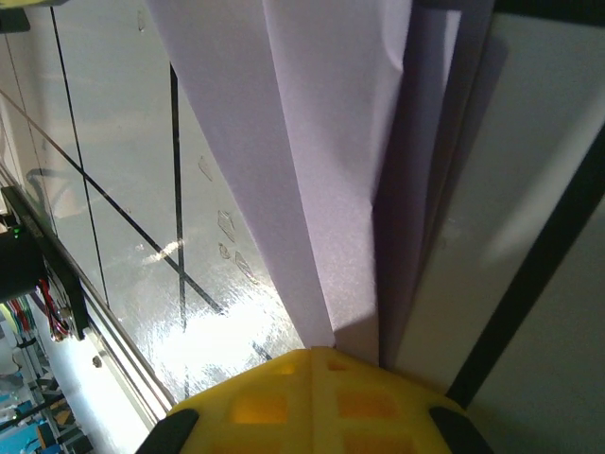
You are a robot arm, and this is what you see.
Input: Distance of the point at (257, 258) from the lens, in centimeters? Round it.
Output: Around 10 cm
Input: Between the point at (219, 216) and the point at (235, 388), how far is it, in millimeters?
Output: Around 54 mm
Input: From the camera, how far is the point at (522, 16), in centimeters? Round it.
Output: Around 5 cm
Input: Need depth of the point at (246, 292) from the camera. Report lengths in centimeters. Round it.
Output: Around 11 cm
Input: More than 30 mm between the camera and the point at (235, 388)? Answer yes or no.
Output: Yes
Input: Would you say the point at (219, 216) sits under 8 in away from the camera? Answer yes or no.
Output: Yes
